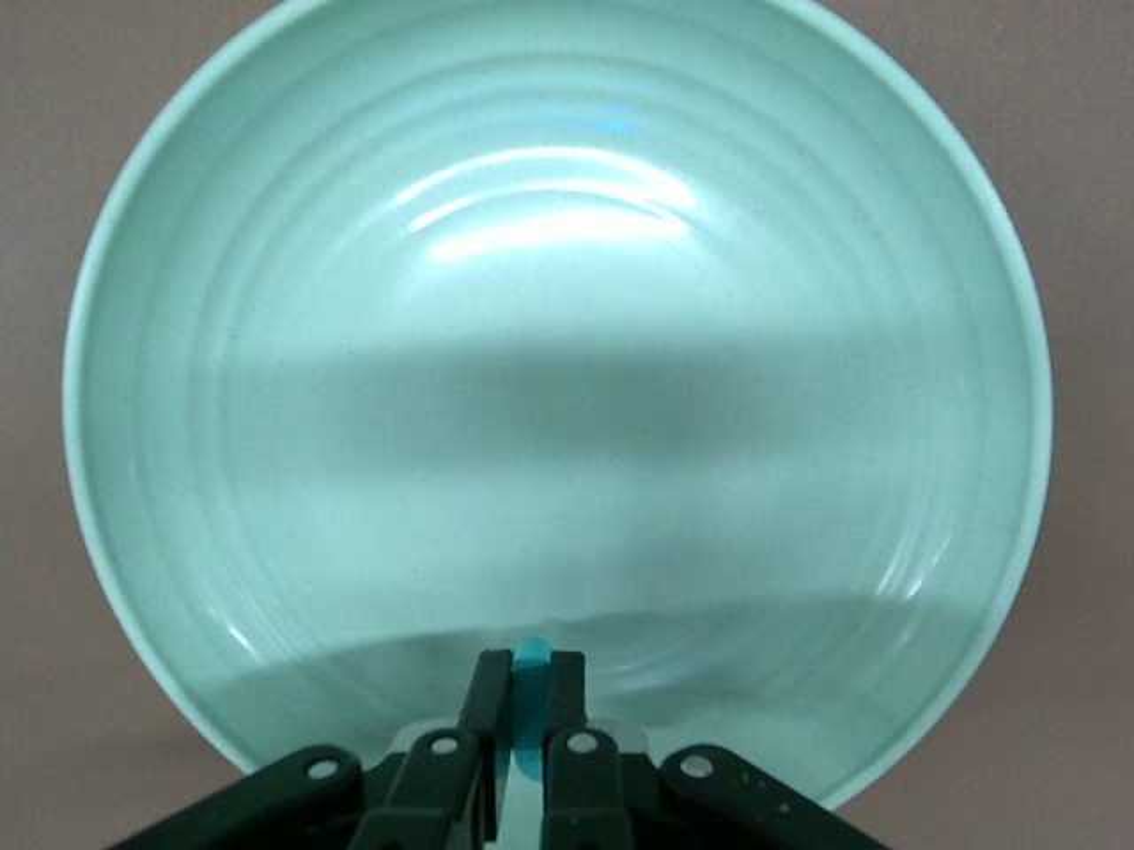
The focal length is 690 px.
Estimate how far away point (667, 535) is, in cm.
16.2
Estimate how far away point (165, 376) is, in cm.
14.7
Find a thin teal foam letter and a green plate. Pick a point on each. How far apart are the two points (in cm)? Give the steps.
Thin teal foam letter: at (532, 659), depth ≈ 15.2 cm
Green plate: at (559, 355), depth ≈ 15.4 cm
Offset across the image ≈ 6.8 cm
Depth offset = 15.4 - 15.2 = 0.2 cm
Distance = sqrt(offset across the image^2 + depth offset^2) = sqrt(6.8^2 + 0.2^2) = 6.8 cm
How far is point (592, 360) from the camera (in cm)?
15.4
